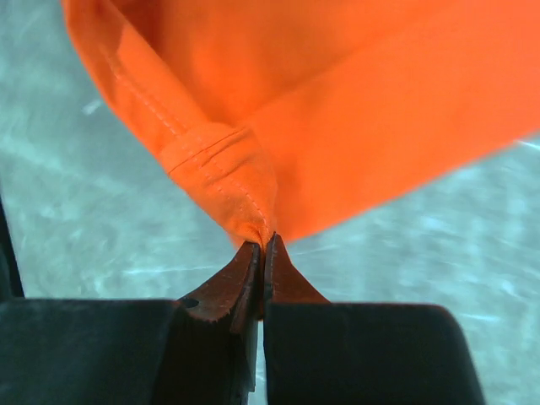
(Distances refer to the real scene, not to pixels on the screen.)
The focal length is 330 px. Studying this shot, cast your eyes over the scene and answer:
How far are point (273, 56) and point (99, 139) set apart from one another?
0.404ft

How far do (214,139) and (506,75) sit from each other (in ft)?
0.580

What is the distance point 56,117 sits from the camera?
0.210m

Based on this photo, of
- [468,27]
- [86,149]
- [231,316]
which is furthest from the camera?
[86,149]

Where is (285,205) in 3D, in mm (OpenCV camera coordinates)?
(6, 3, 216)

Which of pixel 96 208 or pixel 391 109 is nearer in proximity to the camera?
pixel 391 109

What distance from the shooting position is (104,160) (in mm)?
217

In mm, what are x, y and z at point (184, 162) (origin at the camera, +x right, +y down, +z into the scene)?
(-39, -16, 139)

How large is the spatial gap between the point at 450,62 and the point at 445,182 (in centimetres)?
7.3

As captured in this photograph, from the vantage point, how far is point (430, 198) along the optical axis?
0.217m

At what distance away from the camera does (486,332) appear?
0.243m

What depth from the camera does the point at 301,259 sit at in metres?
0.231

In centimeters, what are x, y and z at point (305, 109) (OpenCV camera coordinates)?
(1.8, -5.6, 20.2)

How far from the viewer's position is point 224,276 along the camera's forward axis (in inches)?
3.72

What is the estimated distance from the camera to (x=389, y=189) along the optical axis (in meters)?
0.214

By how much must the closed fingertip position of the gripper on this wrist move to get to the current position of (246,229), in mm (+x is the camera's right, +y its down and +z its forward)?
(-8, -6, -2)

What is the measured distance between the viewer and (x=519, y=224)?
0.723 ft

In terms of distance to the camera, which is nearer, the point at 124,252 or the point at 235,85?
the point at 235,85

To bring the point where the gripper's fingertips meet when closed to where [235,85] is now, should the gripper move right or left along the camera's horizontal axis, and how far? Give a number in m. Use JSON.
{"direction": "left", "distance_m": 0.020}

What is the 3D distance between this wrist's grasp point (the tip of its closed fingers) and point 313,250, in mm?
87

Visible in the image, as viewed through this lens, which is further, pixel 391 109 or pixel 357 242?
pixel 357 242

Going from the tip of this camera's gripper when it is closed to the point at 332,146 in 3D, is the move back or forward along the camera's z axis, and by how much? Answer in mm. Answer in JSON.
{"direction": "forward", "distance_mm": 58}

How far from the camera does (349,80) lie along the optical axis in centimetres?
19.7

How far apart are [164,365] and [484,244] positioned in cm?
24.7

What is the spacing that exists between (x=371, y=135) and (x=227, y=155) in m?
0.104

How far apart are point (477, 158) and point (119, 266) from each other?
25.3 centimetres

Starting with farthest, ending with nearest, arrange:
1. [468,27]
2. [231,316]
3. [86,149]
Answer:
[86,149]
[468,27]
[231,316]
